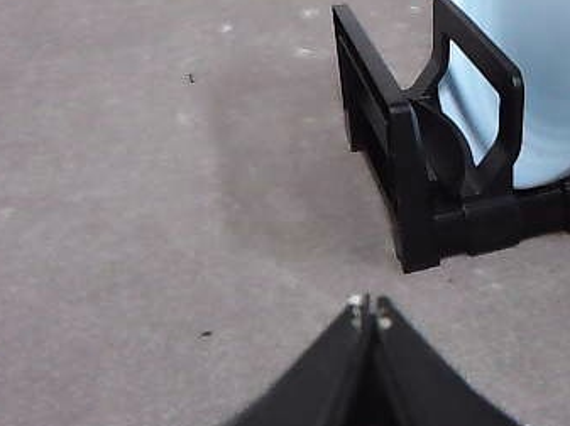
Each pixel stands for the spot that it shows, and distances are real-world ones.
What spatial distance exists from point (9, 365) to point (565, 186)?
0.24 metres

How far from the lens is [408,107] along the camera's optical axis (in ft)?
0.95

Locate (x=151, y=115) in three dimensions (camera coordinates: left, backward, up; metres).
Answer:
(0.082, -0.483, 0.060)

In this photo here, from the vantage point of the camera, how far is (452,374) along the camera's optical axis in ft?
0.33

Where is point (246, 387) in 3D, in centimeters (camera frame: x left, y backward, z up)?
(1.4, -29.0, -6.4)

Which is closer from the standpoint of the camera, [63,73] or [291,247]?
[291,247]

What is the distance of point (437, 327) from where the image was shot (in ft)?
0.98

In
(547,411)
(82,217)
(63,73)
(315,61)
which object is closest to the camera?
(547,411)

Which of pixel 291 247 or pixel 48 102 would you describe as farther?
pixel 48 102

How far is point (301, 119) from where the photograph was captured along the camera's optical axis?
45.2cm

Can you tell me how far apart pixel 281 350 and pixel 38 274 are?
130 mm

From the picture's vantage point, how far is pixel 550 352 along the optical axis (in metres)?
0.28

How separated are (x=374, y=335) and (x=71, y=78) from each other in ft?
1.56

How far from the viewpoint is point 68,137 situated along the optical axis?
1.556 feet

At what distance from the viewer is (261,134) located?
1.456ft

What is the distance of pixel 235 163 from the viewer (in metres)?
0.42

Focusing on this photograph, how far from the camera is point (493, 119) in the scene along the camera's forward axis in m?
0.36

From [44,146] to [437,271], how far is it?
0.26 meters

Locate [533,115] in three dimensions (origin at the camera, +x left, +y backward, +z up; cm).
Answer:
(-11.0, -32.8, 4.3)

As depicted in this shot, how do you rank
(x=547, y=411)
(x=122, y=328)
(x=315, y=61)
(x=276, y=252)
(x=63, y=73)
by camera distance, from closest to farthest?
(x=547, y=411) < (x=122, y=328) < (x=276, y=252) < (x=315, y=61) < (x=63, y=73)

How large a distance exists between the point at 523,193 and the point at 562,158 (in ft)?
0.09

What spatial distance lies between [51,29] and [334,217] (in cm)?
37.0

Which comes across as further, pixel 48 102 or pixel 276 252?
pixel 48 102
